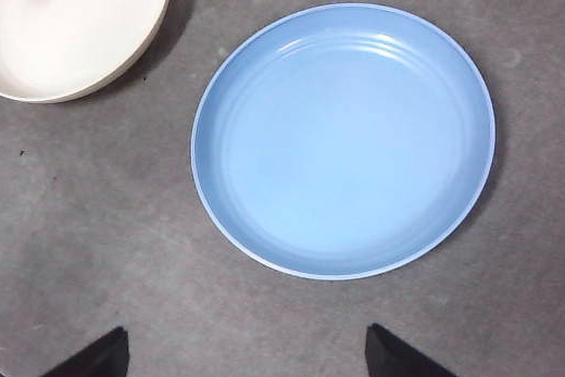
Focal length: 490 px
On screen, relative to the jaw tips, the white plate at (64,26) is higher.
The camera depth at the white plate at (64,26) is 43 centimeters.
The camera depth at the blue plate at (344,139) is 35 centimeters.
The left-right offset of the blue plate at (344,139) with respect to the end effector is 7 centimeters right.
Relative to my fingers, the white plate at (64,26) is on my left.
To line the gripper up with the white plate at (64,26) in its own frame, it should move 16 centimeters left and 8 centimeters up.
